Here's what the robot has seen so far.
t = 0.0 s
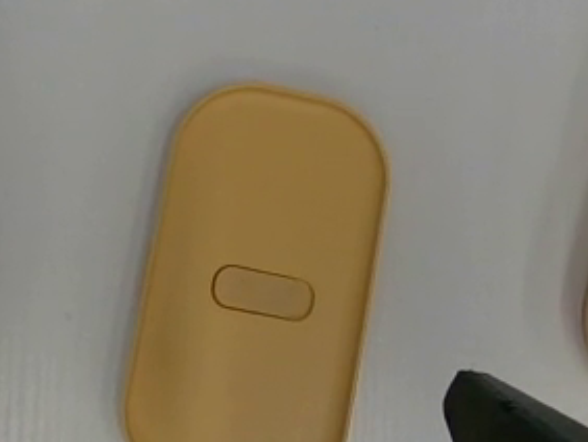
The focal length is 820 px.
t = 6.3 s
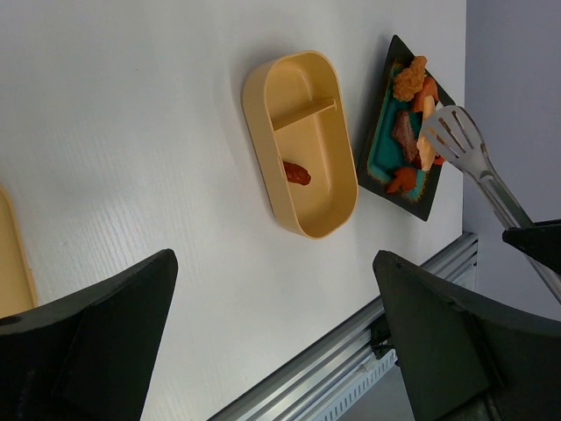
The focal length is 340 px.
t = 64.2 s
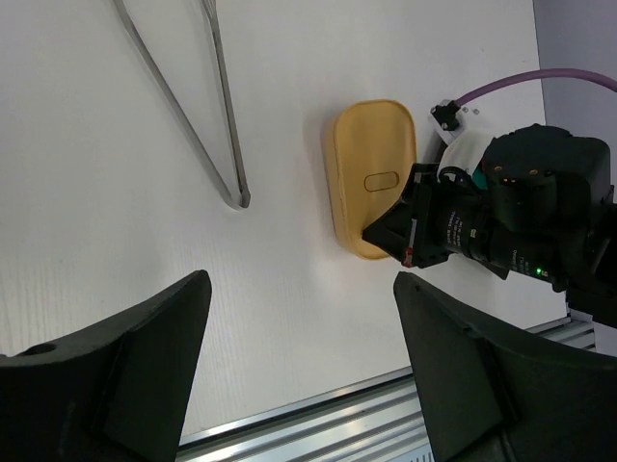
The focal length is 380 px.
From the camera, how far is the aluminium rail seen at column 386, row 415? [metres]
0.507 m.
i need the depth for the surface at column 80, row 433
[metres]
0.066 m.
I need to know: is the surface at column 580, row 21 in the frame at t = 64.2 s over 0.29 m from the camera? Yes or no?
Yes.
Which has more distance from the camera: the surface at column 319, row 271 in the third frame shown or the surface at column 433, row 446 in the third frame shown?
The surface at column 319, row 271 in the third frame shown.
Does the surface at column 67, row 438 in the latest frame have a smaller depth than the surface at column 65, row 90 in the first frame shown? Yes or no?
Yes.
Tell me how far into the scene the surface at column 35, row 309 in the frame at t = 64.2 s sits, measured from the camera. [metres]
0.341 m.
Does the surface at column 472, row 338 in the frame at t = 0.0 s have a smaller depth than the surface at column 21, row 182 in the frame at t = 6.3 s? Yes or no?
No.
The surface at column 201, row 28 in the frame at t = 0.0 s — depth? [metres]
0.388 m.
